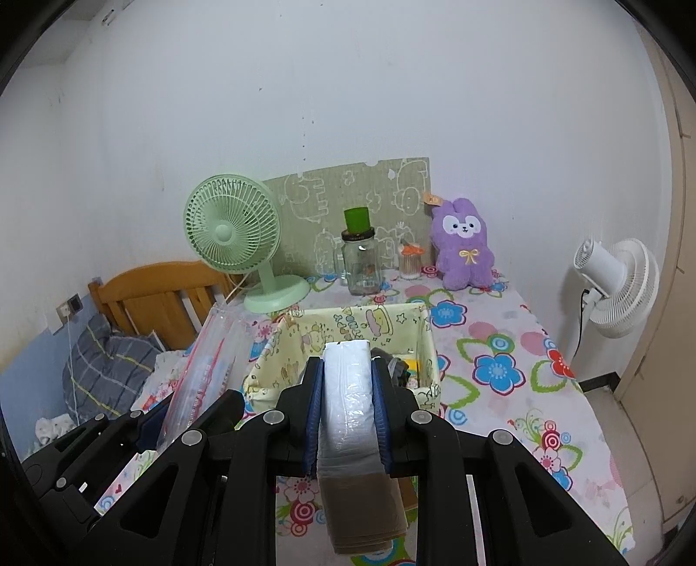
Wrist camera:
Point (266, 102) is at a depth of 52.2 centimetres.
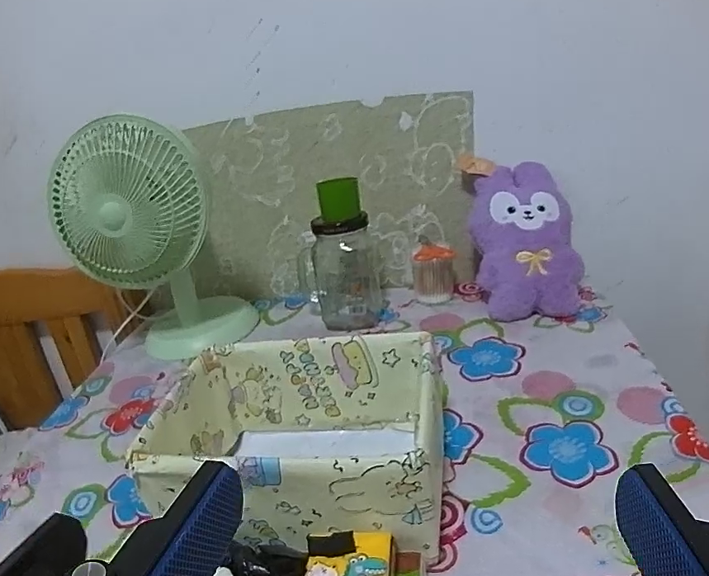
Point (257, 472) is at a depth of 27.3 centimetres.
